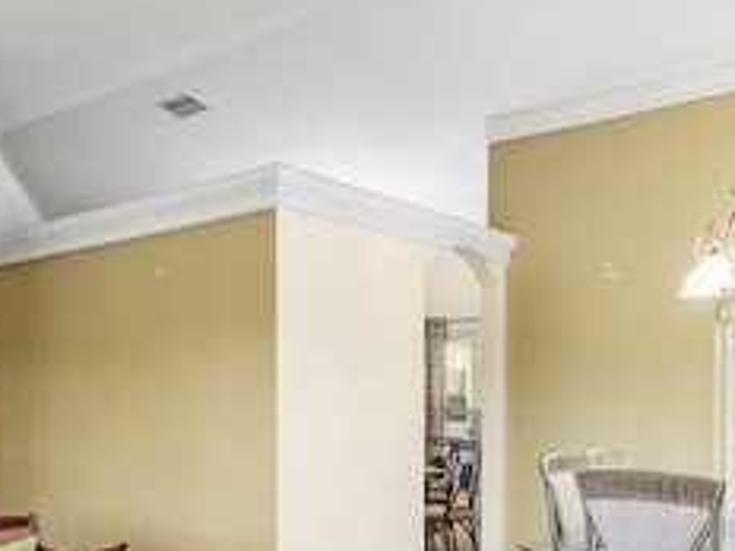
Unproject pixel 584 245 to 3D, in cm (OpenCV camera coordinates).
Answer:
(137, -16, 625)

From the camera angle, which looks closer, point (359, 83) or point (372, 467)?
point (372, 467)

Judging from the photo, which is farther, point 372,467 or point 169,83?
point 169,83

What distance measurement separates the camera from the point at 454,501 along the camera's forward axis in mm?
8204

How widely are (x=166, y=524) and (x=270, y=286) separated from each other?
1.51m

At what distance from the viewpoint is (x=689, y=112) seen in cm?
600

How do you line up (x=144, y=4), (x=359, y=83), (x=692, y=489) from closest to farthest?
(x=692, y=489), (x=144, y=4), (x=359, y=83)

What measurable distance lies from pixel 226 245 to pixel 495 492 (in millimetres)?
2647

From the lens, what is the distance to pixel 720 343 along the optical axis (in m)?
5.75

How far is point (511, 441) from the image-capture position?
6287 millimetres

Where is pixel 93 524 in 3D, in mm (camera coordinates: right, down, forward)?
(-1668, 1512, 5300)

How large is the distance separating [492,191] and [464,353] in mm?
5365

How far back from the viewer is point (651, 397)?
587cm

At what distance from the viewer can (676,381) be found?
19.0ft

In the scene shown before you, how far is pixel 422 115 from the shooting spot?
6611 mm

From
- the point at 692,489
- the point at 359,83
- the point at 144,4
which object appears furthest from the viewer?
the point at 359,83

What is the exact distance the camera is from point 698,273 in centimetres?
414

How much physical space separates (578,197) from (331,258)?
2054 millimetres

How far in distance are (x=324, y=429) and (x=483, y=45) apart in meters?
2.53

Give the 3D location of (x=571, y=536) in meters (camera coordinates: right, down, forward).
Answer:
(0.95, 1.24, 4.34)

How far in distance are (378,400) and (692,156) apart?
7.93 ft

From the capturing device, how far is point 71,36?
527 centimetres
